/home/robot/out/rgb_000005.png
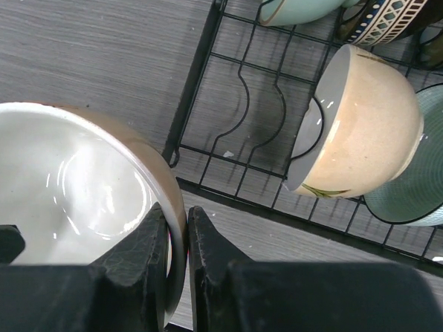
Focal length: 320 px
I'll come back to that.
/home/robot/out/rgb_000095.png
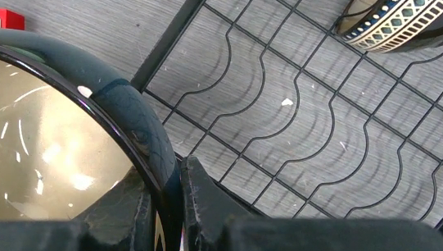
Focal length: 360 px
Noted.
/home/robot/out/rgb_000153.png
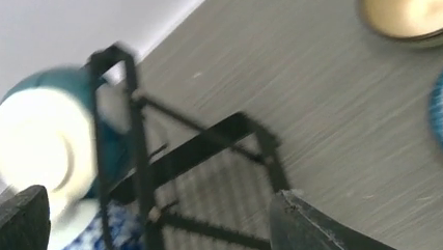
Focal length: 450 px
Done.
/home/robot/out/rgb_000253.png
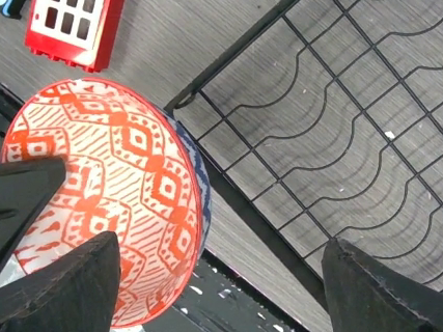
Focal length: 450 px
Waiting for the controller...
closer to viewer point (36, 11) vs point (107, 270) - Point (107, 270).
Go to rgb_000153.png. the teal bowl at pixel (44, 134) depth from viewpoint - 11.9in.
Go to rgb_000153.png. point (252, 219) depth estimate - 19.3in.
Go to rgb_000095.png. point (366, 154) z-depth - 12.7in.
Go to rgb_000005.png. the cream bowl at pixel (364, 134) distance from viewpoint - 8.1in.
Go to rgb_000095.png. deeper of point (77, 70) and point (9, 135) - Point (9, 135).
